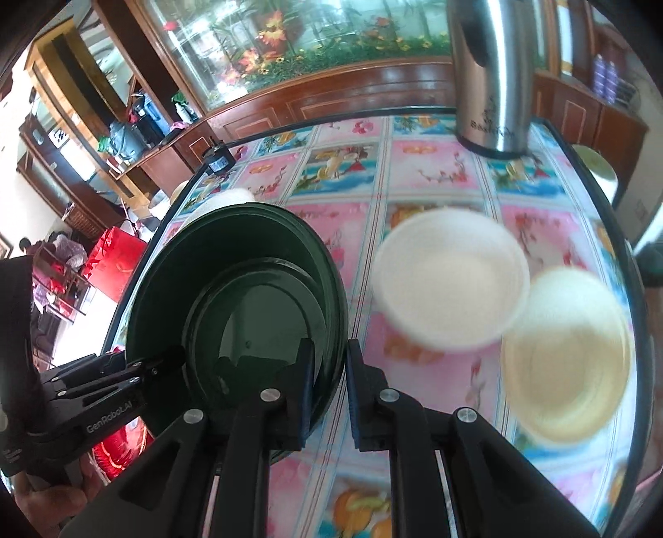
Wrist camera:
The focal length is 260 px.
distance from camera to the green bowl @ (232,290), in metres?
0.196
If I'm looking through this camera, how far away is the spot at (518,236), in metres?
0.220
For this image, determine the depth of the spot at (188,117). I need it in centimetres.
108.0
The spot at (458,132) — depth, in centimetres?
31.0
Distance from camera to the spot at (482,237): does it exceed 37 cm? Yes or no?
no
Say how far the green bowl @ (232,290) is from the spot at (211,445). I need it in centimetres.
14.8
